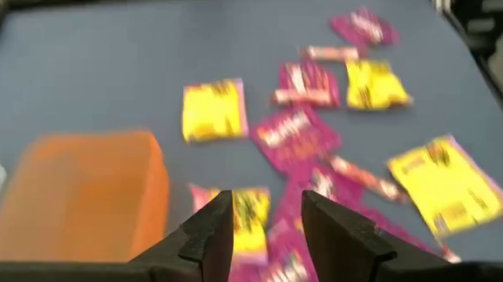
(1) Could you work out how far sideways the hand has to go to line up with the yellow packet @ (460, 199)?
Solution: 19.3 centimeters right
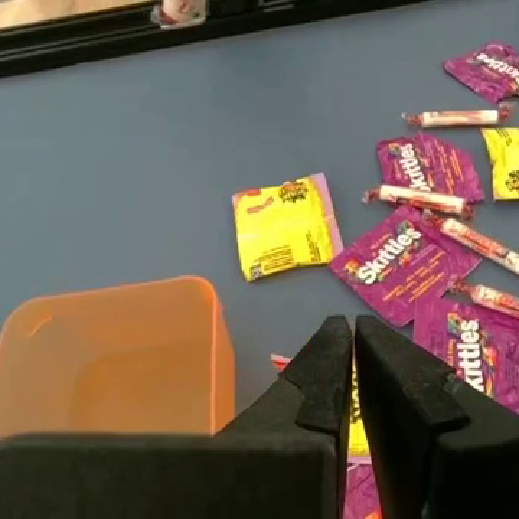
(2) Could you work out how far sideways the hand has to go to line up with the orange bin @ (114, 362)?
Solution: 14.3 centimeters left
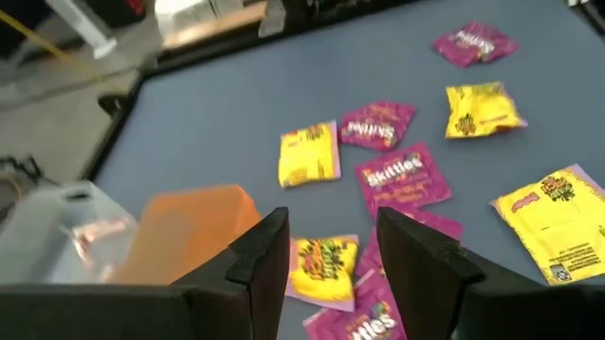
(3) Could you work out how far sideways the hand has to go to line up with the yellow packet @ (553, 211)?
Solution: 19.3 centimeters right
